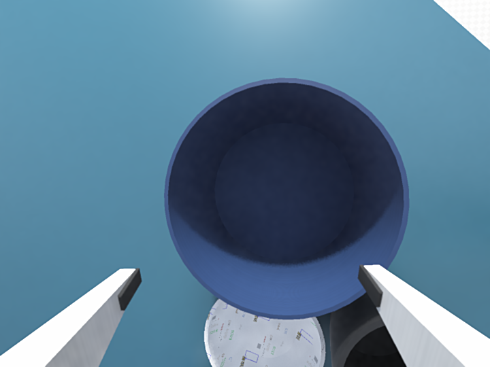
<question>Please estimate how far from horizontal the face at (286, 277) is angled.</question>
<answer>86 deg</answer>
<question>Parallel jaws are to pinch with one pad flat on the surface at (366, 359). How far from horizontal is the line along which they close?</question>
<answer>10 deg</answer>
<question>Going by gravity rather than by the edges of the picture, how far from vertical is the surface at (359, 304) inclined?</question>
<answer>6 deg</answer>
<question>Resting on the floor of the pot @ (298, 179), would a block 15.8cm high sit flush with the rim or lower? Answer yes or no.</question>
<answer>no</answer>
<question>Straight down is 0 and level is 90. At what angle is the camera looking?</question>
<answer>11 deg</answer>
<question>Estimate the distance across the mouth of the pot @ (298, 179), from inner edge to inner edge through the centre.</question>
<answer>18.1cm</answer>
